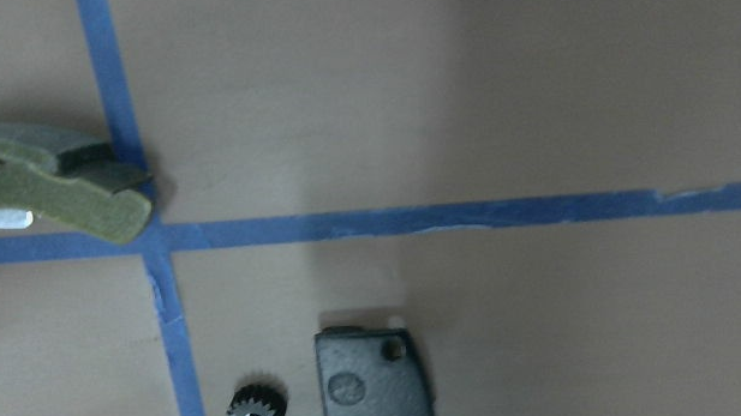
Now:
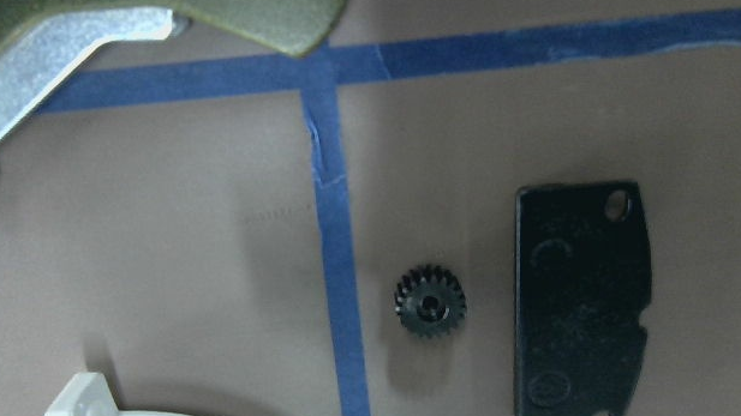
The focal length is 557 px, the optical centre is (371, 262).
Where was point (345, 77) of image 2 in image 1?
[175, 246]
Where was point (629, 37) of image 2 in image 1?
[395, 220]
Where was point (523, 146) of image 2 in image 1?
[321, 298]
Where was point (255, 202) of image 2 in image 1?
[114, 334]
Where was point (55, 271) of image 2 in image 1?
out of view
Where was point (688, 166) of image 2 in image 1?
[459, 314]
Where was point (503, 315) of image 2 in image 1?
out of view
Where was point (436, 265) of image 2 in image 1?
[263, 384]
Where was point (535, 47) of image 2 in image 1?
[321, 227]
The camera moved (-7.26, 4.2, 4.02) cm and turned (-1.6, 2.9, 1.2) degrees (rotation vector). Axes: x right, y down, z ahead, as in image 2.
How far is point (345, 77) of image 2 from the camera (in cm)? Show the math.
Match in image 1: (175, 246)
Lens distortion: small
Corrected for the turn = (175, 246) rotated by (1.6, -2.9, -1.2) degrees = (142, 234)
Shift in x = 142 - 345 = -203 px
Pixels from centre = 142 - 371 = -229 px
Depth = (focal length × move right - pixels from centre × move ahead) / shift = (557 × (-7.26) - (-229) × 4.02) / (-203) = (-4043.82 - (-920.58)) / (-203) = -3123.24 / (-203) = 15.4 cm
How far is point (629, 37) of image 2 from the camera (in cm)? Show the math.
Match in image 1: (395, 220)
Lens distortion: small
Corrected for the turn = (395, 220) rotated by (1.6, -2.9, -1.2) degrees = (366, 204)
Shift in x = 366 - 629 = -263 px
Pixels from centre = 366 - 371 = -5 px
Depth = (focal length × move right - pixels from centre × move ahead) / shift = (557 × (-7.26) - (-5) × 4.02) / (-263) = (-4043.82 - (-20.1)) / (-263) = -4023.72 / (-263) = 15.3 cm
